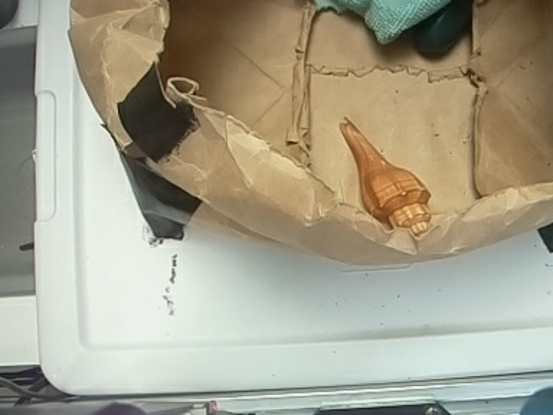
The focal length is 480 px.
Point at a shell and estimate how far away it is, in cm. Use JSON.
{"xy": [396, 198], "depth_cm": 26.0}
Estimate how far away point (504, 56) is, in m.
0.285
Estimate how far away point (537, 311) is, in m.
0.281
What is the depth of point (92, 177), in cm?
28.9
